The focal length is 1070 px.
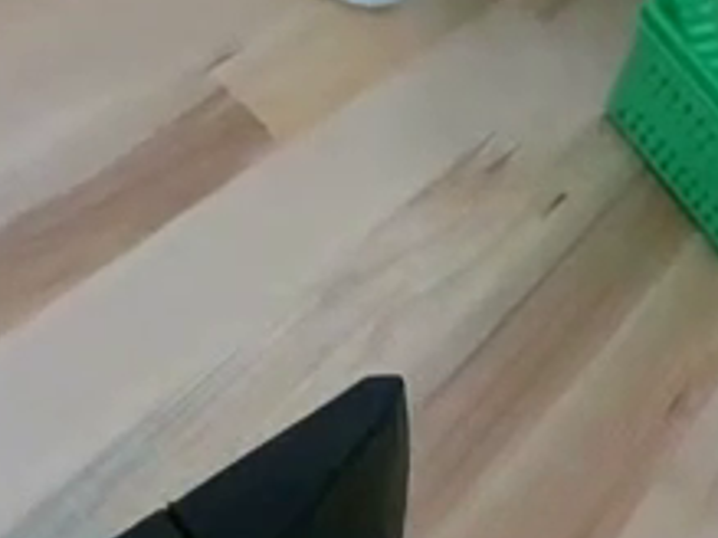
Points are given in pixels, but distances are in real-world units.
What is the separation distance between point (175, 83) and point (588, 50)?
0.187m

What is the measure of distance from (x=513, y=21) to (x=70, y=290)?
0.226 meters

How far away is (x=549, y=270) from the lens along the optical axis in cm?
39.1

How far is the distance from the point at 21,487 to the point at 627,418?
0.196m

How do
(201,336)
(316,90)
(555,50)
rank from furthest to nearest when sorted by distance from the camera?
(555,50) → (316,90) → (201,336)

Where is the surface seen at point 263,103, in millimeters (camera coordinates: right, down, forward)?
(-32, -59, 387)

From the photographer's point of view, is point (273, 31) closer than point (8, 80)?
No

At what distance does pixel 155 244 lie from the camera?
1.133 ft

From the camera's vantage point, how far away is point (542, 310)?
0.381 meters

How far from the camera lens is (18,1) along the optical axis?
0.374 m

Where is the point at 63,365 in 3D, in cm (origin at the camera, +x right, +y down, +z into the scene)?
(-8.1, 2.7, 31.6)

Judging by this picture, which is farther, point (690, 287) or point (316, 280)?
point (690, 287)

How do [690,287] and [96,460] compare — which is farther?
[690,287]

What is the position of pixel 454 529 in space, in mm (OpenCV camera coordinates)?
(30, 80, 328)

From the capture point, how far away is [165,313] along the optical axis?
33.4cm

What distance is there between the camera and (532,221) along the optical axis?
1.316 ft

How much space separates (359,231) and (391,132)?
49 millimetres

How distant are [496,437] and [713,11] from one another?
17.6 cm

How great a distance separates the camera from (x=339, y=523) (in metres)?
0.082

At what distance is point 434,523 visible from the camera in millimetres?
327

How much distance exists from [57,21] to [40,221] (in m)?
0.080

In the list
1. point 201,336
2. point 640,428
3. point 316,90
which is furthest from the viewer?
point 316,90

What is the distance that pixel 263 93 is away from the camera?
38.9 centimetres
